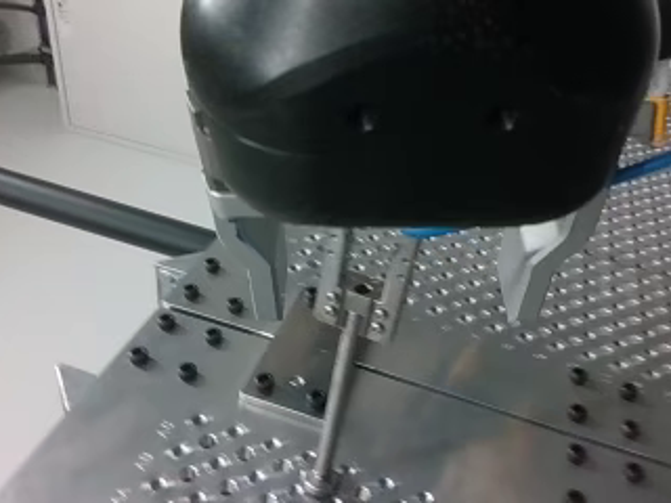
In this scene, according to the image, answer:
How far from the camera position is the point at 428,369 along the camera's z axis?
0.38 metres

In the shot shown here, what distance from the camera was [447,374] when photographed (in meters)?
0.38

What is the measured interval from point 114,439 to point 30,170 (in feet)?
5.22

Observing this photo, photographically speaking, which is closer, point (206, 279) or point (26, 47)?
point (206, 279)

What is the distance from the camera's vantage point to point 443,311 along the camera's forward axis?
0.42 m

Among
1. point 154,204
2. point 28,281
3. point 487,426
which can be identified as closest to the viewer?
point 487,426

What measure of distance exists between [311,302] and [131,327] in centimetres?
102.5

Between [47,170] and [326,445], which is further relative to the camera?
[47,170]

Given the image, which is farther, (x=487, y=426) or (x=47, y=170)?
(x=47, y=170)

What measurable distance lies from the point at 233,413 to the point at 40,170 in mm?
1590

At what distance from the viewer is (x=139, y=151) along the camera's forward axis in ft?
6.05

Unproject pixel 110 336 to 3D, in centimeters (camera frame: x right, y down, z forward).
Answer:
(-46.1, 17.4, 131.0)

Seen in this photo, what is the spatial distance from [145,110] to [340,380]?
165.6cm

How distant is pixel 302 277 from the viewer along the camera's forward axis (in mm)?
428

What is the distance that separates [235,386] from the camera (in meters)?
0.35

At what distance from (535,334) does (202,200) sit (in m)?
1.38

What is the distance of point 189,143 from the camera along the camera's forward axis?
1787 mm

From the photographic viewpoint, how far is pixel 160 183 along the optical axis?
68.26 inches

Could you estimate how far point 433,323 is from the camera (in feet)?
1.34

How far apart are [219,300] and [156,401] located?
84 mm

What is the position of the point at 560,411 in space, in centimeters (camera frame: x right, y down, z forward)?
(12.9, 9.2, 36.2)

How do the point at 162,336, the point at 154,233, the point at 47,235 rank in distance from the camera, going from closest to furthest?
the point at 162,336, the point at 154,233, the point at 47,235

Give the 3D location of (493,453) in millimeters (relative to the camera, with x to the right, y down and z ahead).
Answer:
(84, 107, 334)
